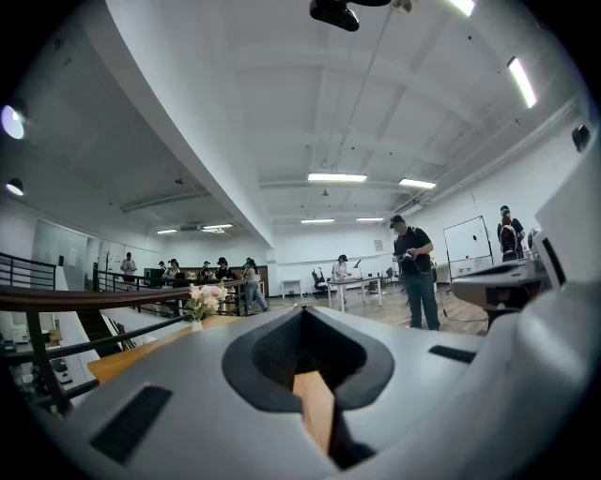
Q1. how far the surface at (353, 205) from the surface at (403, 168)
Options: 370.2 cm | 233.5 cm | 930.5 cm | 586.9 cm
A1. 233.5 cm

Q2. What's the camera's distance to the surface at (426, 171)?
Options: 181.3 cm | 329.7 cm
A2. 329.7 cm

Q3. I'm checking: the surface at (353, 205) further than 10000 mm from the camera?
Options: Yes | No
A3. No

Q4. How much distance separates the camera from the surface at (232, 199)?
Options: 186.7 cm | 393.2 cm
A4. 186.7 cm

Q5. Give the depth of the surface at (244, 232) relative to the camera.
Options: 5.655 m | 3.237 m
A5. 5.655 m

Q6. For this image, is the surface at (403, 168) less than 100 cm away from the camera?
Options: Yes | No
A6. No

